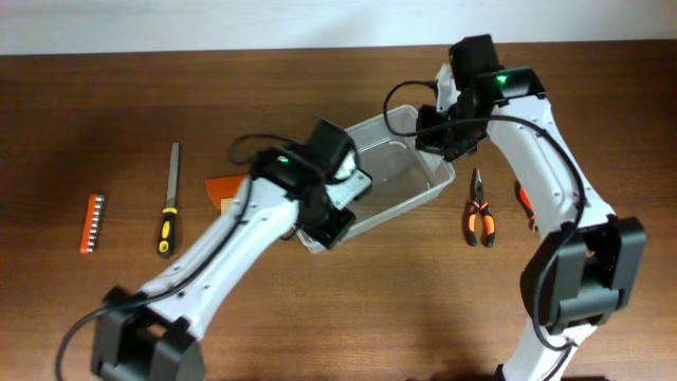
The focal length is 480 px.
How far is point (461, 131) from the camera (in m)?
0.700
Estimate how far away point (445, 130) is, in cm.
72.5
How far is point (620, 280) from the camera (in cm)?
48.1
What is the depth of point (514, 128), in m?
0.550
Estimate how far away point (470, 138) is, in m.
0.715
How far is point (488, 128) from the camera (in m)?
0.604
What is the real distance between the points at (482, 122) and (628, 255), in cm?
22.9
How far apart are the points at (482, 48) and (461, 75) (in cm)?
4.5
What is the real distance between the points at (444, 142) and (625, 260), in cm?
33.1
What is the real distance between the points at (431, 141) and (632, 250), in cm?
34.0
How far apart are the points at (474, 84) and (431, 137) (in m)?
0.143
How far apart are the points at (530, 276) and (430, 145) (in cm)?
28.1
